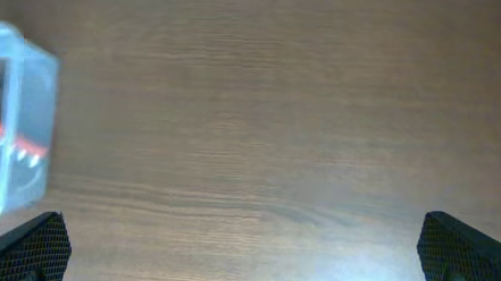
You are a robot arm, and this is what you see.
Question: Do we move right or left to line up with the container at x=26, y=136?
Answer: Left

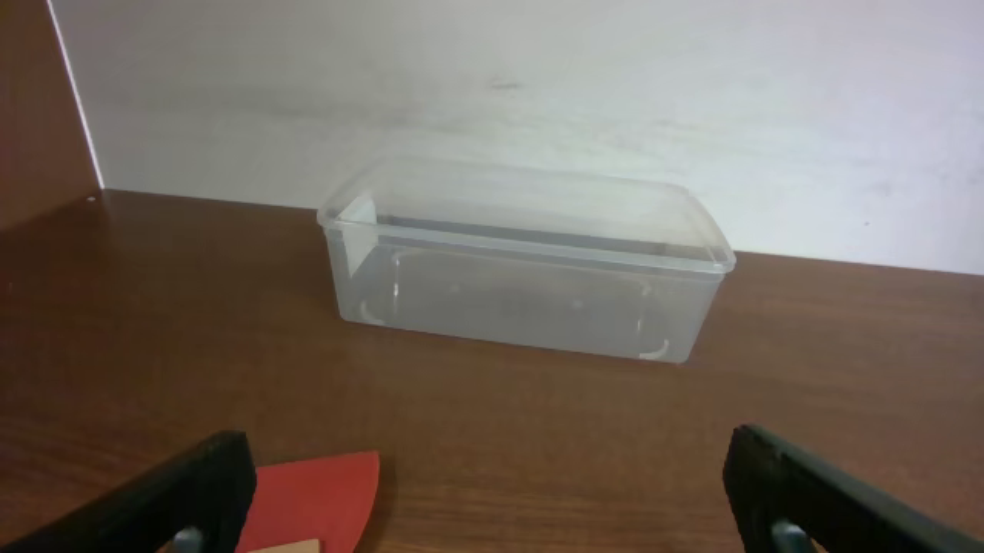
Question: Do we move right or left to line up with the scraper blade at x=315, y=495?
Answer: Left

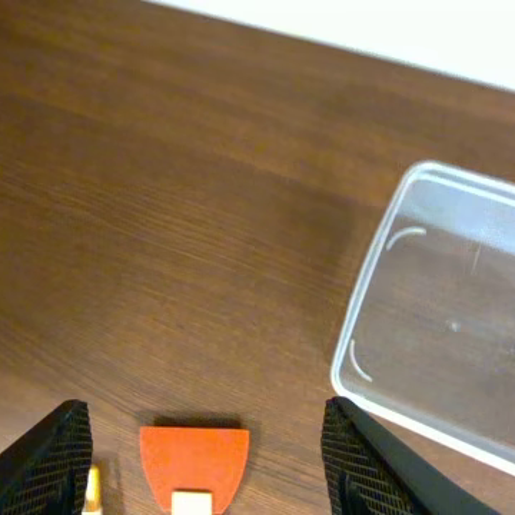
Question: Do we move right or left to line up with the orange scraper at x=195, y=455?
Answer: Left

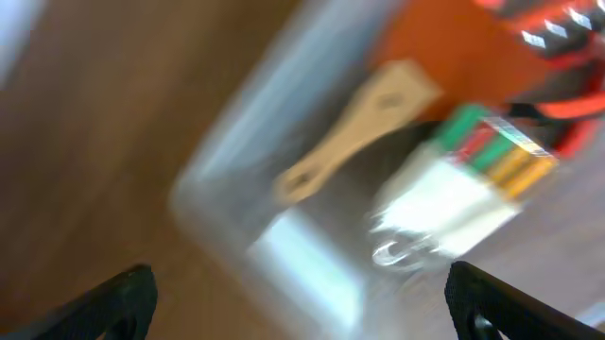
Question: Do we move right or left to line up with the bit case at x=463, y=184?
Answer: Right

